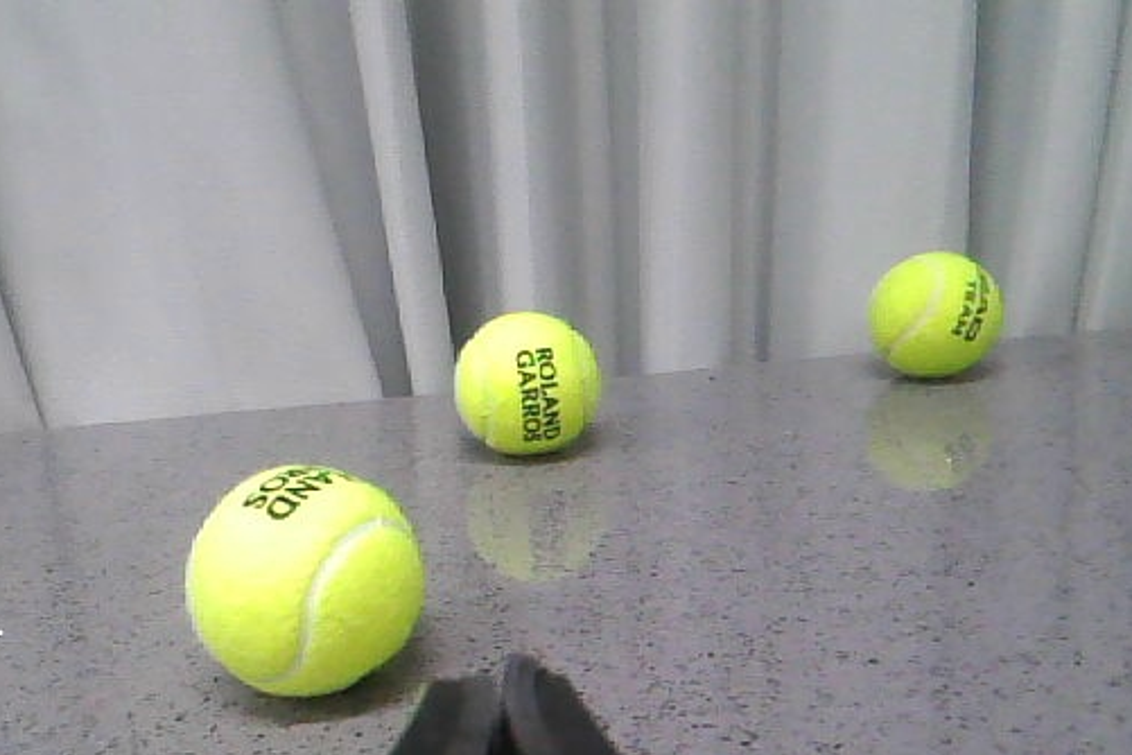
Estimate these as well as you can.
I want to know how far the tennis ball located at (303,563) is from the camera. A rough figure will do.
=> About 30 cm.
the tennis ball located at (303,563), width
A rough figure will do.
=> About 7 cm.
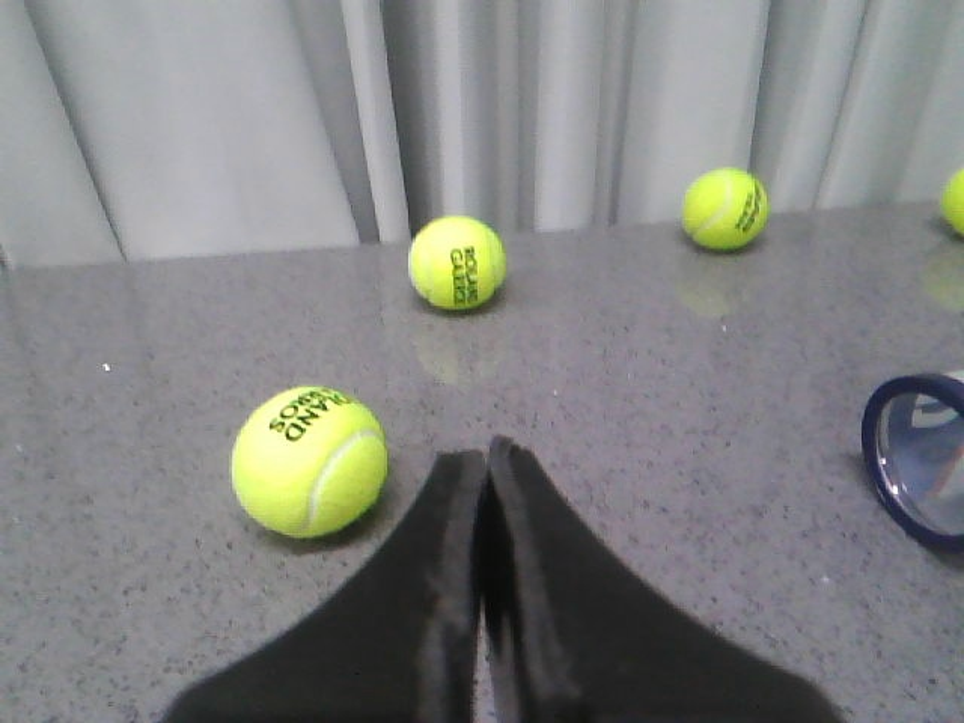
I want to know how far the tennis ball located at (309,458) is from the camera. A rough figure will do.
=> About 31 cm.
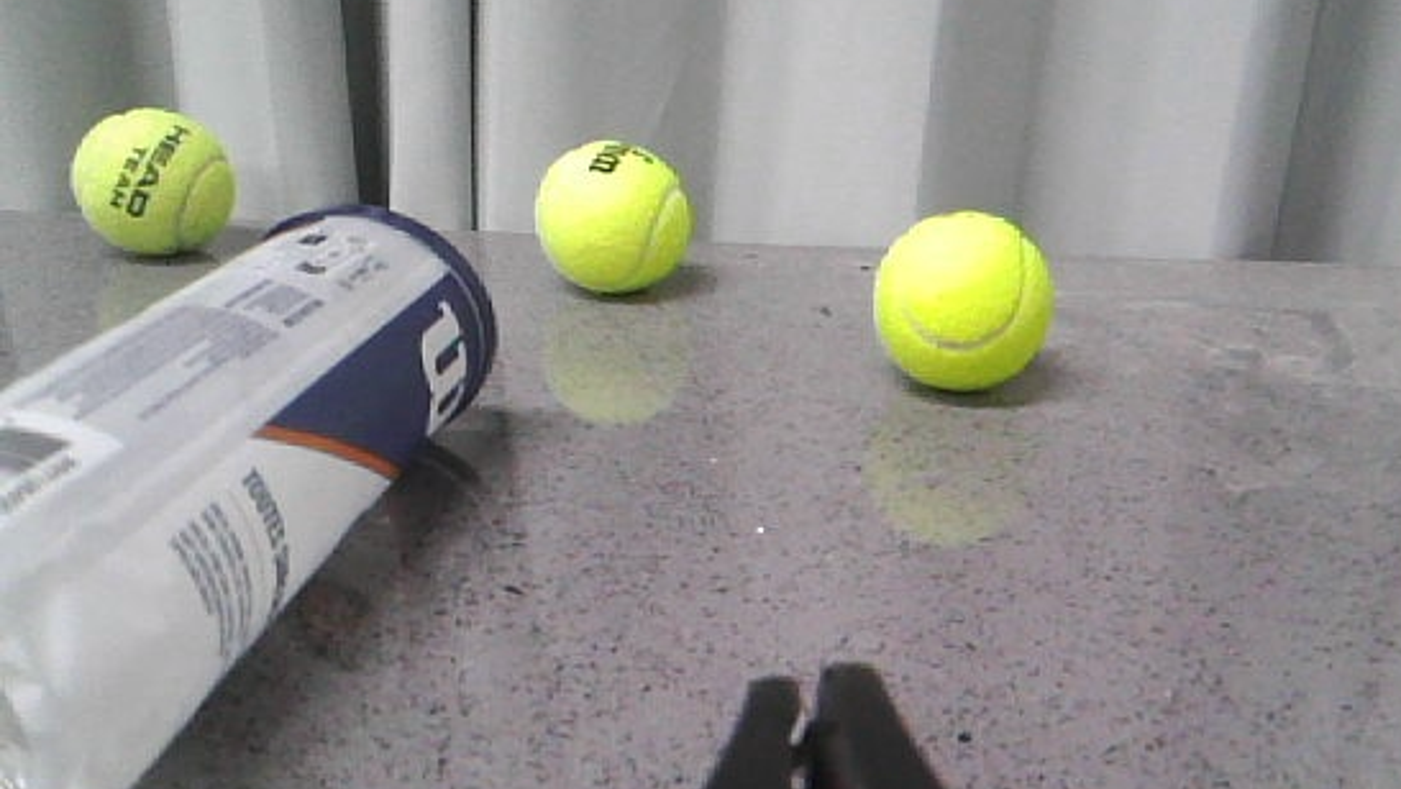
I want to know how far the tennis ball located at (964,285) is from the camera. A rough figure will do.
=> About 44 cm.
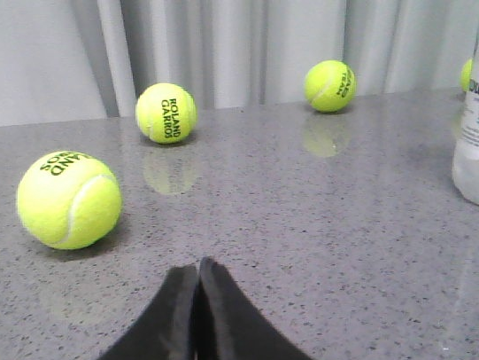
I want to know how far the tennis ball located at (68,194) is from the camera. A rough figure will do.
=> About 28 cm.
